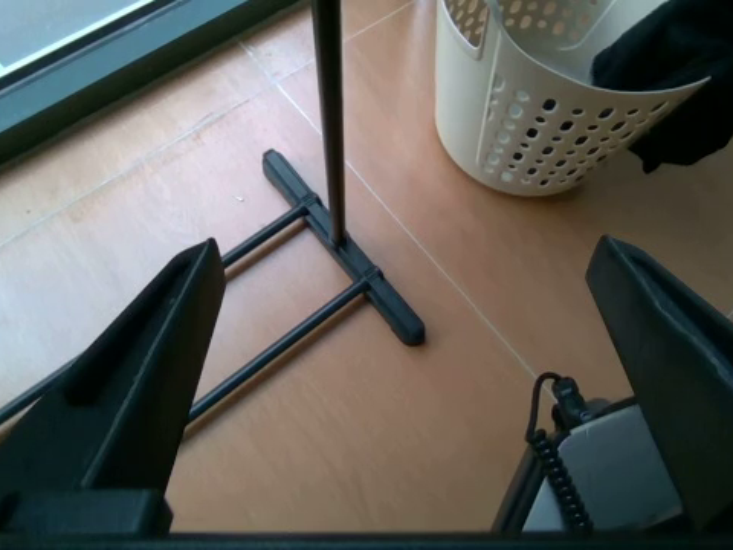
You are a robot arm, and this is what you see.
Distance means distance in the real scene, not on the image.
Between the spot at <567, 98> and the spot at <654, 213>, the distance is 14.0 inches.
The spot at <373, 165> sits 34.7 inches from the camera.
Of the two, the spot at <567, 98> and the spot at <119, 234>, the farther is the spot at <119, 234>.
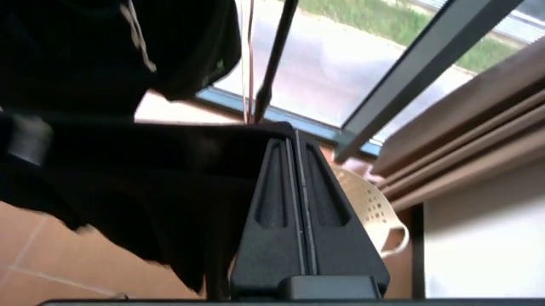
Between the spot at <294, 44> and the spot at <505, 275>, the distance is 44.9 inches.
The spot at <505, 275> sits 36.7 inches from the camera.
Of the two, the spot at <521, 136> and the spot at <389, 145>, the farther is the spot at <389, 145>.
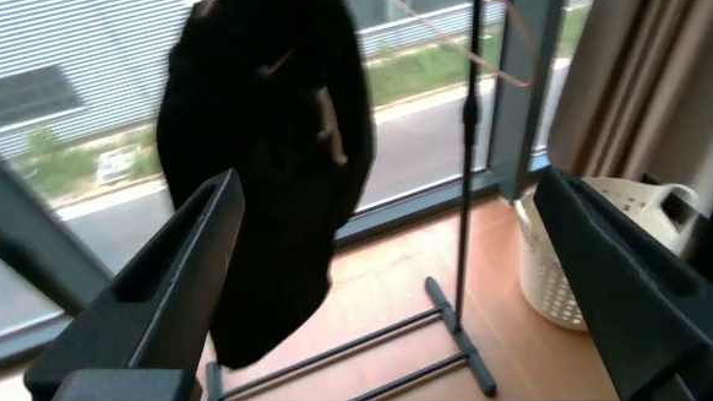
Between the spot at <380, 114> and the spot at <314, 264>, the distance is 31.3 inches.
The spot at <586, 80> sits 49.0 inches from the camera.
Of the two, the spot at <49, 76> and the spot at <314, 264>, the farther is the spot at <49, 76>.
